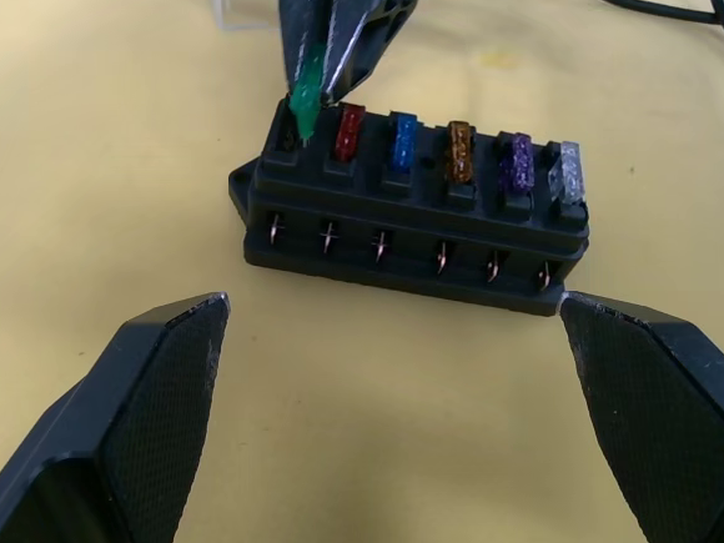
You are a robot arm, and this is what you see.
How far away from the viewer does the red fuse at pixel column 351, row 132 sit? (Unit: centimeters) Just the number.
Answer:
13.8
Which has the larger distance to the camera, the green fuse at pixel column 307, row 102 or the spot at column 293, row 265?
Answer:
spot at column 293, row 265
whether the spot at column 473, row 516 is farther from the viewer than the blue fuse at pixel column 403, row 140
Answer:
no
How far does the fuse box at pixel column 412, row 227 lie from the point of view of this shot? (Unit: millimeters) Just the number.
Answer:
138
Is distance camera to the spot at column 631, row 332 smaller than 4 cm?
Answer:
no
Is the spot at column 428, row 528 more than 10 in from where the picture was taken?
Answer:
no
